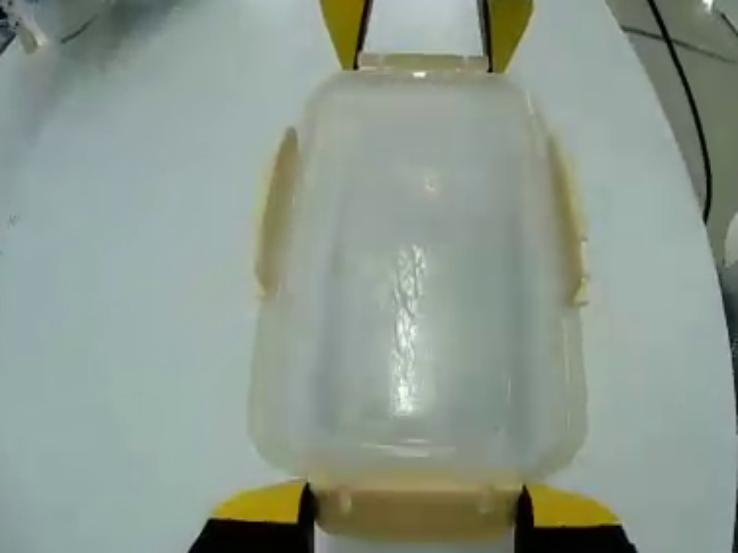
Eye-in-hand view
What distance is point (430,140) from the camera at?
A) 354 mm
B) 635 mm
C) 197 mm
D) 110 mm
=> C) 197 mm
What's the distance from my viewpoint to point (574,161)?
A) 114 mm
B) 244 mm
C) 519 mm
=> B) 244 mm
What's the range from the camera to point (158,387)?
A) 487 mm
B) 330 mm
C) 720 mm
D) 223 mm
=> D) 223 mm
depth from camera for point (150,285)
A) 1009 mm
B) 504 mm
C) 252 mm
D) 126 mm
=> C) 252 mm
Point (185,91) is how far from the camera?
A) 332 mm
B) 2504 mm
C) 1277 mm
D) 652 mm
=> A) 332 mm
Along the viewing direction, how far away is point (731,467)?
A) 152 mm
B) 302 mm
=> A) 152 mm
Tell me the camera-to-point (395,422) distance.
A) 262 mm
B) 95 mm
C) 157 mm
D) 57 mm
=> C) 157 mm
